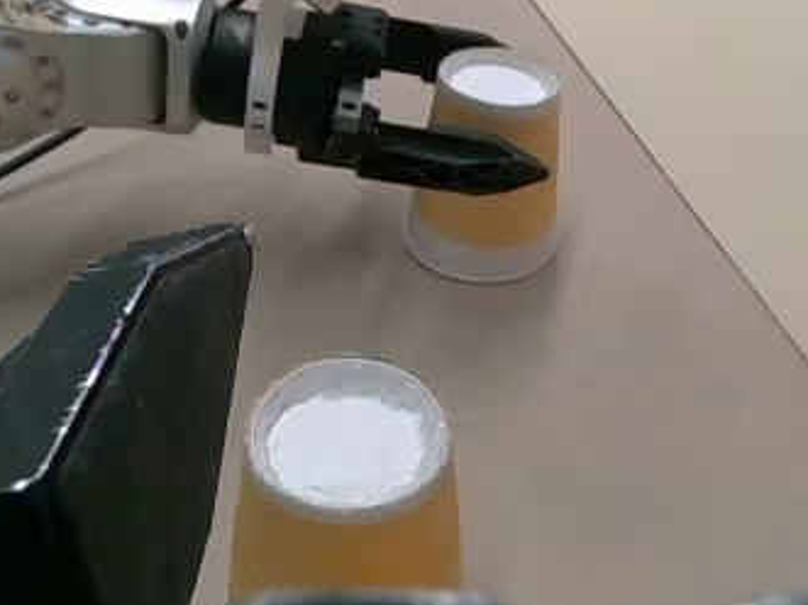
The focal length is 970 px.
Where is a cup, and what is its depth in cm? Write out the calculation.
Position in the image: (347, 506)
Edges: (242, 480), (452, 470)
Size in the image = sqrt((452 - 242)^2 + (480 - 470)^2) = 210 px
Actual size ≈ 4.9 cm
Depth = focal length * actual size / size in the image = 970 * 4.9 / 210 = 22.6 cm
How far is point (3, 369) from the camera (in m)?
0.066
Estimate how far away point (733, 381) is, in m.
0.393
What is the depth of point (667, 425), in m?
0.369
